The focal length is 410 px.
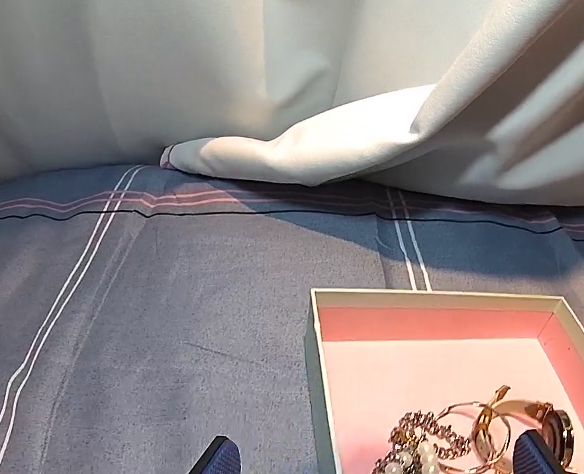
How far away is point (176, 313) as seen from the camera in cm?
29.3

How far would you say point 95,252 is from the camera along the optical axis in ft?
1.171

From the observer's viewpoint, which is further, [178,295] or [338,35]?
[338,35]

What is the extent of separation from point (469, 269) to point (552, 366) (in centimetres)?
11.9

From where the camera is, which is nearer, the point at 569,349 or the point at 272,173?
the point at 569,349

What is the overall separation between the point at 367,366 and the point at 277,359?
6.1 centimetres

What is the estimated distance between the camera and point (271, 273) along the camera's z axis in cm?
32.9

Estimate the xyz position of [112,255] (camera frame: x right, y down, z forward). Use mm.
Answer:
(-166, 9, 352)

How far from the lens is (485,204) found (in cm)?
43.4

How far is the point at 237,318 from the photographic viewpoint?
0.946 ft

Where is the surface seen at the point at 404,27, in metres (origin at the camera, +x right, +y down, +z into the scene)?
(0.083, -0.182, 0.305)

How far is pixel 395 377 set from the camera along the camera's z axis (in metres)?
0.252

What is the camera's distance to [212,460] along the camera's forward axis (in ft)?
0.310

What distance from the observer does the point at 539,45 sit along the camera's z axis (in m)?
0.237

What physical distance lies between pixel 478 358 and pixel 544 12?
0.252 m

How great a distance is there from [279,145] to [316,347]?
206mm

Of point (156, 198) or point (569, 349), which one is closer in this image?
point (569, 349)
